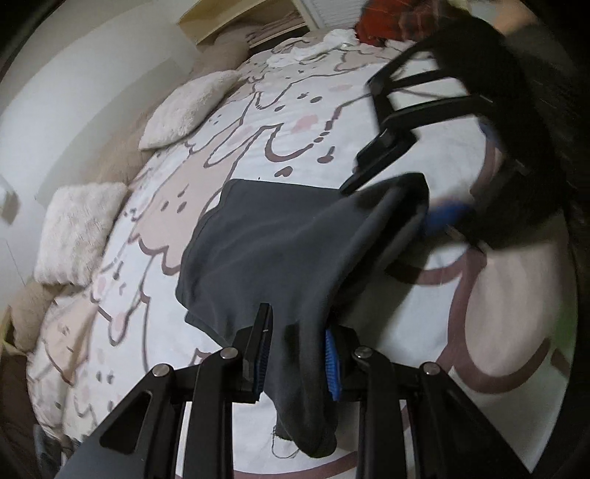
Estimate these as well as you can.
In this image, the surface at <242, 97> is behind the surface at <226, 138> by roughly 14.0 cm.
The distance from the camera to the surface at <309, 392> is 10.3 cm.
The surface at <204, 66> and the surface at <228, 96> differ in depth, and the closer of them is the surface at <228, 96>.
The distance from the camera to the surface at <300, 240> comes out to 17.7 cm.
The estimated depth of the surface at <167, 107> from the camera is 59.5 cm.
